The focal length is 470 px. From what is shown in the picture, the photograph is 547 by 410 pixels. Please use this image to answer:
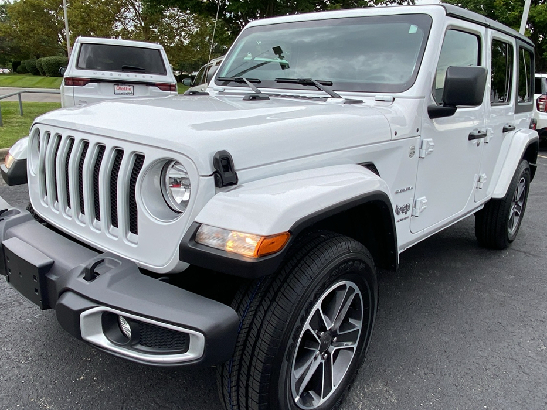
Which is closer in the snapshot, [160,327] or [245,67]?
[160,327]

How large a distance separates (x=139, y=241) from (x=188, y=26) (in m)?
23.8

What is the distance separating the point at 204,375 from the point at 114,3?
84.2ft

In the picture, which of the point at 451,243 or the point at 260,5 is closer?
the point at 451,243

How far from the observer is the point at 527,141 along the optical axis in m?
4.20

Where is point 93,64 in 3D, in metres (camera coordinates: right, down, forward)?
(-3.30, -2.58, 8.50)

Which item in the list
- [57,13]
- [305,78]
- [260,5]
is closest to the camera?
[305,78]

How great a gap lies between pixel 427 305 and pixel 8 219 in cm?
266

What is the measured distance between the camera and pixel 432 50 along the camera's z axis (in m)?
2.65

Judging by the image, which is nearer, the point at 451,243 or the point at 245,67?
the point at 245,67

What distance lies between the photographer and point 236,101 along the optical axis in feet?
8.39

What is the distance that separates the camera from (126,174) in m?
1.76

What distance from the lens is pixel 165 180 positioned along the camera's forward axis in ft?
5.75

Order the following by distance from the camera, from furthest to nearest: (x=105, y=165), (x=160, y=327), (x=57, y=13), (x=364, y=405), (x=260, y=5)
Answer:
(x=57, y=13) > (x=260, y=5) > (x=364, y=405) > (x=105, y=165) > (x=160, y=327)

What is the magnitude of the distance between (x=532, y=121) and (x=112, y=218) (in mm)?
4285

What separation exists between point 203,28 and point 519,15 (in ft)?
45.5

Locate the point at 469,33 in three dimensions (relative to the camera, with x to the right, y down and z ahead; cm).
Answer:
(131, -116, 314)

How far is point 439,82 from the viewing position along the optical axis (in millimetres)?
2741

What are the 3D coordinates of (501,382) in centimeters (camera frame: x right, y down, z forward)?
(121, 94, 248)

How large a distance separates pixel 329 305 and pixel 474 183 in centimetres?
197

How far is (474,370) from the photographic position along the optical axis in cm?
257

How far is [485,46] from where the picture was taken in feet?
11.0

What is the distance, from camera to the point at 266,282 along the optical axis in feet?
5.69
